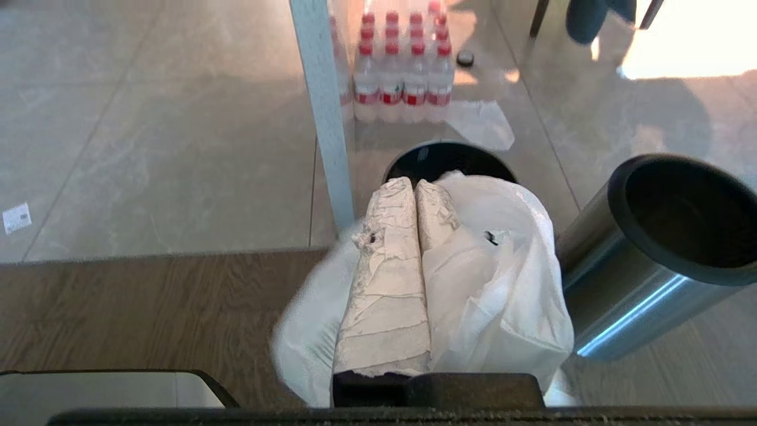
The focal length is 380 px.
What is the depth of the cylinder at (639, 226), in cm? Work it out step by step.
True size ~ 22.5 cm
Opposite edges: (611, 176), (690, 317)
Apparent size = sqrt((690 - 611)**2 + (317 - 176)**2) = 162 px
Distance = focal length * true size / apparent size = 380 * 22.5 / 162 = 52.8 cm
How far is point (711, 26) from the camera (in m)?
1.352
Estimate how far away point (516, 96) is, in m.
1.128
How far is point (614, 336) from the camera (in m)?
0.634
